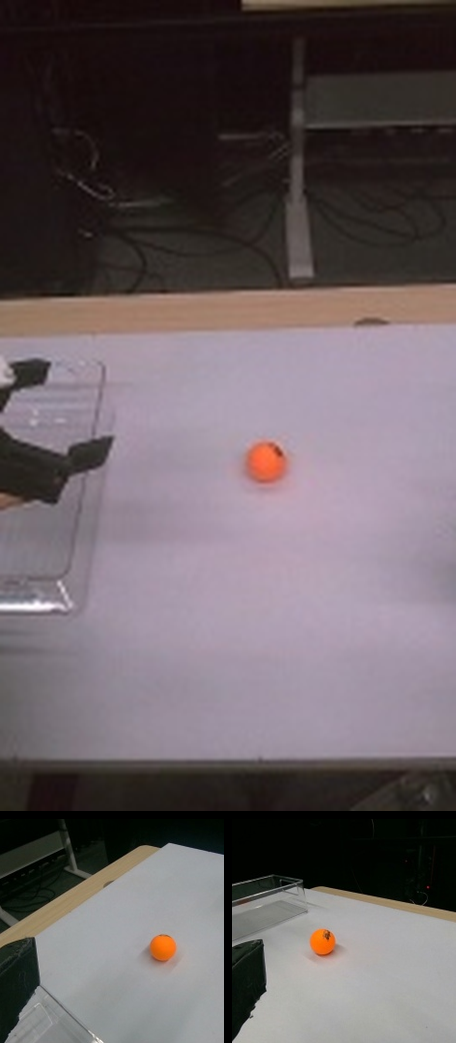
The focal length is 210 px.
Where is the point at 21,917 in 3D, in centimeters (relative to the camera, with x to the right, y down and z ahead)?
(-68.8, -10.0, 163.0)

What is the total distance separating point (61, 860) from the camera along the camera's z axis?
2.267 meters

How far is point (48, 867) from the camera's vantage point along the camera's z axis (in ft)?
7.114

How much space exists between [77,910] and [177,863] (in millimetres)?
291

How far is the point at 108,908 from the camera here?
1.488ft

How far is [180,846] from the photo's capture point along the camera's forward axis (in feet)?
2.008

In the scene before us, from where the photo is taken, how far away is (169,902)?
1.440ft

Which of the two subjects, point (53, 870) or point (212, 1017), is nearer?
point (212, 1017)

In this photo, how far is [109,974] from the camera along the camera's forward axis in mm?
332

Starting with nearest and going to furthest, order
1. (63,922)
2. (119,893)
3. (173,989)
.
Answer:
(173,989) → (63,922) → (119,893)

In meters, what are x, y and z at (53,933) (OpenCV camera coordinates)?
(-0.115, 0.005, 0.421)

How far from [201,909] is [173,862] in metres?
0.200

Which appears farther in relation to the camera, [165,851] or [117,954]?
[165,851]

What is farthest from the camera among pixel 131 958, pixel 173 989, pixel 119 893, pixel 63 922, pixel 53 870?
pixel 53 870

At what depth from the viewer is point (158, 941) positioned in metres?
0.313

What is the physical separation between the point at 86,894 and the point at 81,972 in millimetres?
249

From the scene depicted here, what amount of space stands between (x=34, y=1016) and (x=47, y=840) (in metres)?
1.709

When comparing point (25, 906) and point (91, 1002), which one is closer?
point (91, 1002)

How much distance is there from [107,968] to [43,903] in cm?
151.6

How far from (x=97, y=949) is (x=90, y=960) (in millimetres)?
24

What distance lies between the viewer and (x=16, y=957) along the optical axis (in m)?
0.073

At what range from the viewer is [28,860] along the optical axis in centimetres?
169.5

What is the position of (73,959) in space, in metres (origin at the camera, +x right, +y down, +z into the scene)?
(-0.065, 0.049, 0.365)
